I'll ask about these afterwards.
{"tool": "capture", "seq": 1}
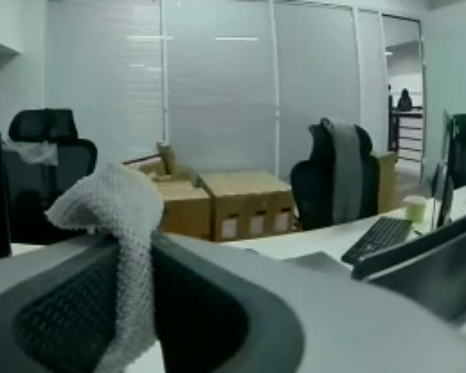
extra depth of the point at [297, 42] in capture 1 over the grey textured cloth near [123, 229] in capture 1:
2.7 meters
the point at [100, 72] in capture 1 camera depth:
2.2 meters
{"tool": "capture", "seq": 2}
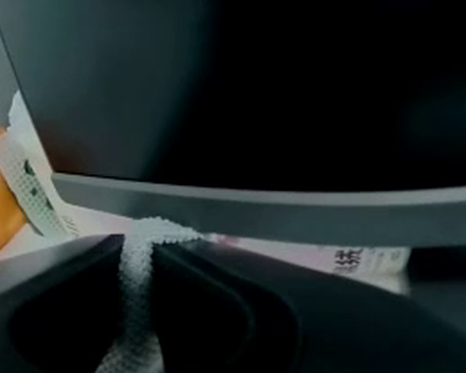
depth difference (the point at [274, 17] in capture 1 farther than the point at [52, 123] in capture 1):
1.5 meters
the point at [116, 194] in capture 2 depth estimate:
0.1 meters
